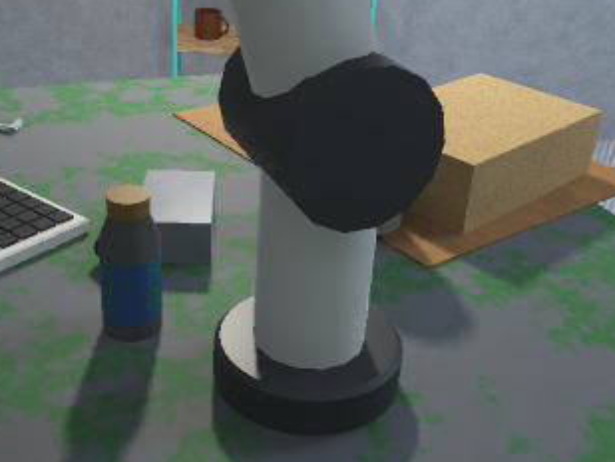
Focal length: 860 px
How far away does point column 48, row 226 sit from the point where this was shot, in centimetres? Approx. 72.0 cm
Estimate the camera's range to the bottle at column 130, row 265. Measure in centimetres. Approx. 58.2 cm
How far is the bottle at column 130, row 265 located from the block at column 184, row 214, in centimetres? Approx. 13.3 cm
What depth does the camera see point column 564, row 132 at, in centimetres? Approx. 85.0 cm
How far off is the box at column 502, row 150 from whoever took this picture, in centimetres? Approx. 78.4 cm
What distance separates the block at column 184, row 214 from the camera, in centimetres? Approx. 70.8 cm
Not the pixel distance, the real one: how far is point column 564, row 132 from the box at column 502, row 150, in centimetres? Approx. 10.3 cm
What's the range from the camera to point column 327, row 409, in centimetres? Approx. 52.6 cm
